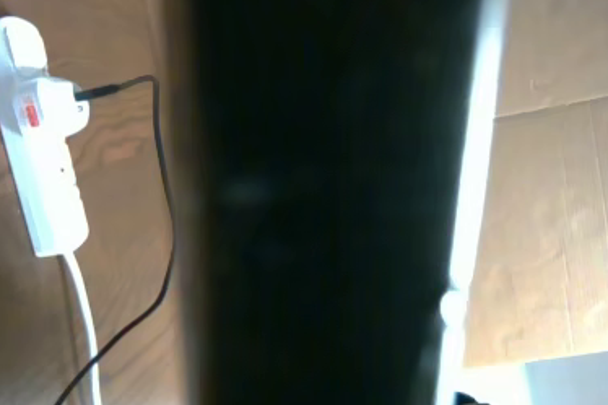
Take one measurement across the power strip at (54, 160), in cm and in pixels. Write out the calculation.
Actual span ≈ 20.2 cm
Edge pixels: (18, 19), (77, 247)
Span in pixels = √((77 − 18)² + (247 − 19)²) = 236 px
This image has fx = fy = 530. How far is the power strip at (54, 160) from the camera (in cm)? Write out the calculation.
Depth = focal length × actual span / span in pixels = 530 × 20.2 / 236 = 45.4 cm
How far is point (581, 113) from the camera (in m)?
0.792
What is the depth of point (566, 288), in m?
0.832
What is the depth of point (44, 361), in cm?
43.8
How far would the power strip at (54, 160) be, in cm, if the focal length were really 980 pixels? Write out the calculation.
Depth = focal length × actual span / span in pixels = 980 × 20.2 / 236 = 83.9 cm
